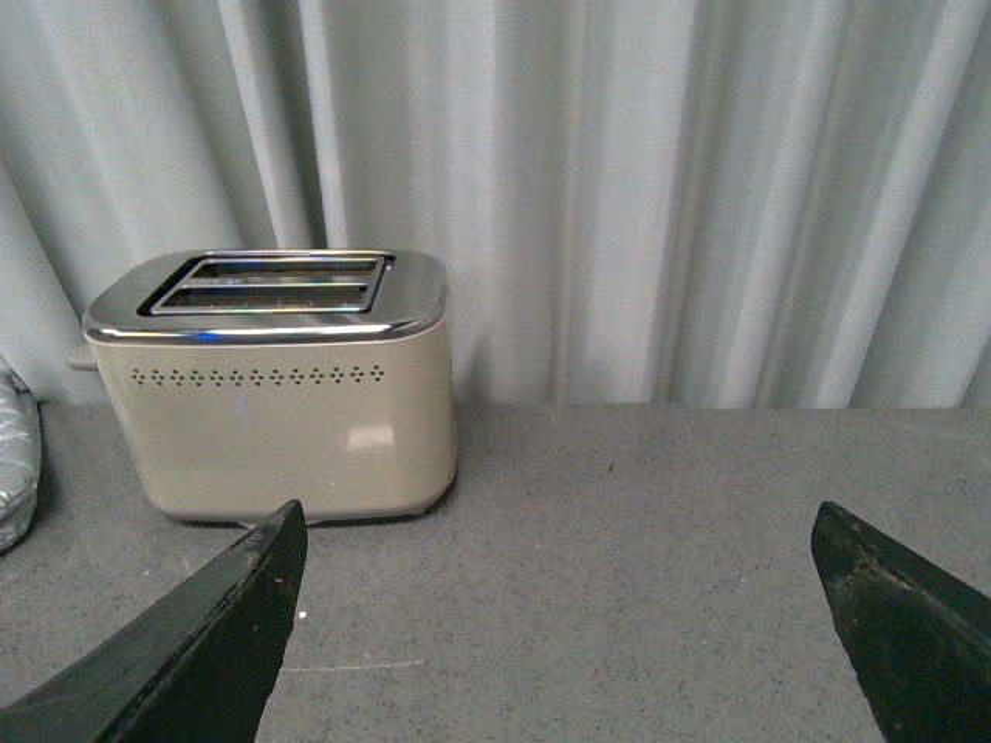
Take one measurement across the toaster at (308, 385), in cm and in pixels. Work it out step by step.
Actual size ≈ 23.8 cm
Edges: (109, 392), (451, 381)
Size in the image = √((451 - 109)² + (392 - 381)²) = 342 px
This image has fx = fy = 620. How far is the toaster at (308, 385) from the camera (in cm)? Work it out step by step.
Depth = focal length · actual size / size in the image = 620 · 23.8 / 342 = 43.1 cm
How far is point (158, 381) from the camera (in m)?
0.414
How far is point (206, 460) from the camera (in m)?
0.453
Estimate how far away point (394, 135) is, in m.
0.576
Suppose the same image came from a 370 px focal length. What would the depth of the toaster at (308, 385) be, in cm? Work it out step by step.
Depth = focal length · actual size / size in the image = 370 · 23.8 / 342 = 25.7 cm
